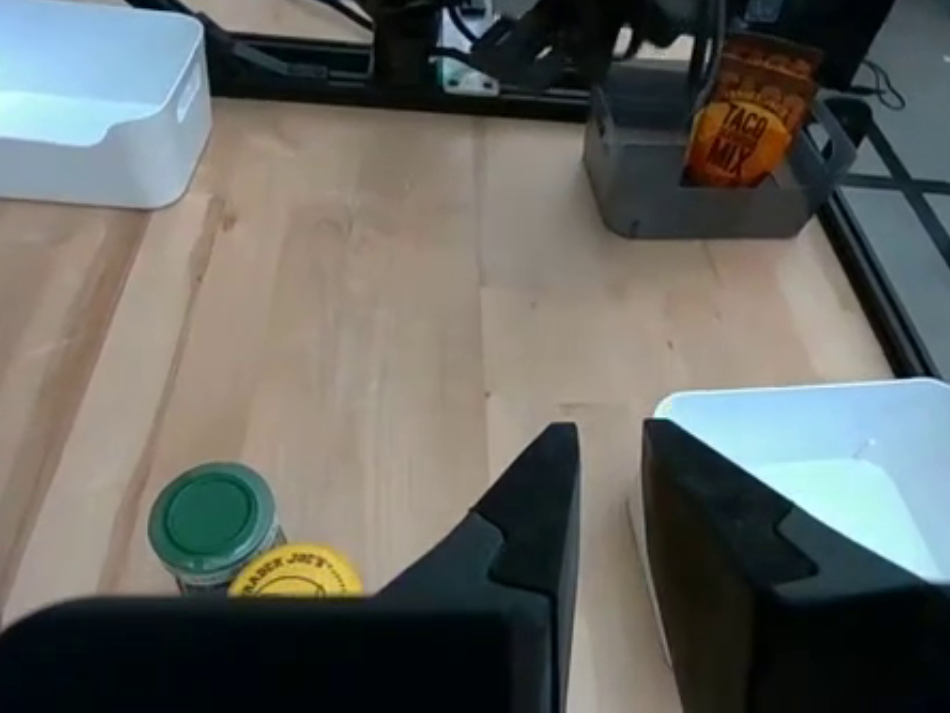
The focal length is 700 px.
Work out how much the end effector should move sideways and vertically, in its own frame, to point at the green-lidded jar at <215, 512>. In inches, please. It's 5.3 inches left and 4.0 inches down.
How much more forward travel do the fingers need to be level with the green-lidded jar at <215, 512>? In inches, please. 5.0 inches in the pointing direction.
